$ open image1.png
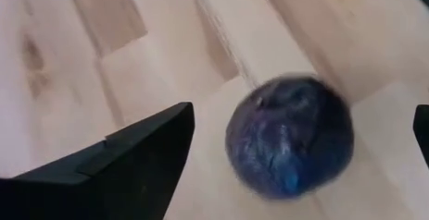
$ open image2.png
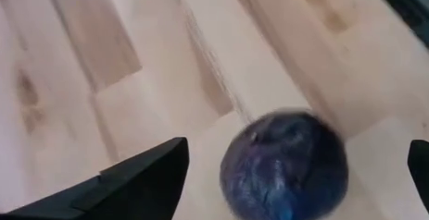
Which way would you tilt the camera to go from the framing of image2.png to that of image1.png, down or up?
down
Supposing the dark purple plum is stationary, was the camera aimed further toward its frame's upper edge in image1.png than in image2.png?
no
